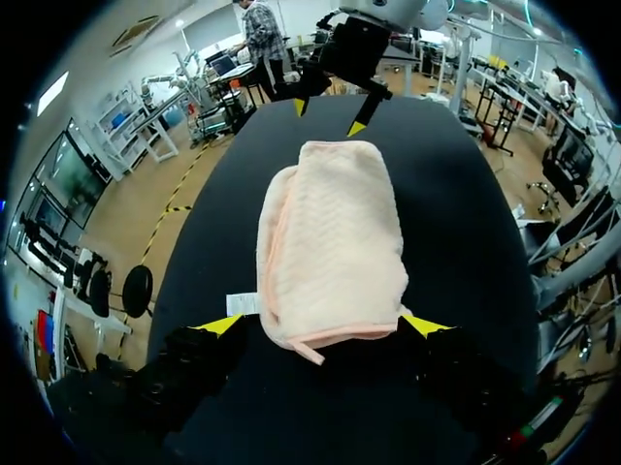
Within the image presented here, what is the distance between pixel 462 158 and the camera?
0.358m

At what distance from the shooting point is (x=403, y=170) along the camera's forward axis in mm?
352

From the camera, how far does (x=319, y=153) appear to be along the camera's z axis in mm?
343

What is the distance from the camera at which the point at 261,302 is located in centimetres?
24.5

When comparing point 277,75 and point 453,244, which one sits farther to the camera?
point 277,75

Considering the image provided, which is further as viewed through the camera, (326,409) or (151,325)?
(151,325)

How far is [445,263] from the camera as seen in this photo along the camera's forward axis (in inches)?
9.95

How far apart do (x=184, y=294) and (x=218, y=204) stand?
186 mm

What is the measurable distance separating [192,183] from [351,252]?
1.883m

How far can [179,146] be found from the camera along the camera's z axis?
2.109 meters

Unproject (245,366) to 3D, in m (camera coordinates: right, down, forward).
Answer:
(-0.094, 0.165, 0.218)

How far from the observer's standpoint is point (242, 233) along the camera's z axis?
32.4cm

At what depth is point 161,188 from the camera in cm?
169.1

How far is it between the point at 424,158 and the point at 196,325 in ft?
1.695

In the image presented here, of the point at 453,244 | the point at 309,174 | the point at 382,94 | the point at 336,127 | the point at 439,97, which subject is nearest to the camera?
the point at 382,94

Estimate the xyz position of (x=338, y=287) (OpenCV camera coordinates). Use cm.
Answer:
(2.1, 5.2, 21.8)

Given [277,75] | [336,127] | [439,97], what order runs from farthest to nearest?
[439,97] > [277,75] > [336,127]

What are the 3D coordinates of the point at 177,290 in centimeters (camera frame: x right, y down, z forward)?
(-24.2, 8.7, 28.5)

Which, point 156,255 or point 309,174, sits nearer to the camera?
point 309,174

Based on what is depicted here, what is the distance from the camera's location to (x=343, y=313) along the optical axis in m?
0.195

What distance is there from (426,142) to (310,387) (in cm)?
51.6

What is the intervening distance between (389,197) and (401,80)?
353.0cm

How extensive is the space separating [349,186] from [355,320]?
200mm
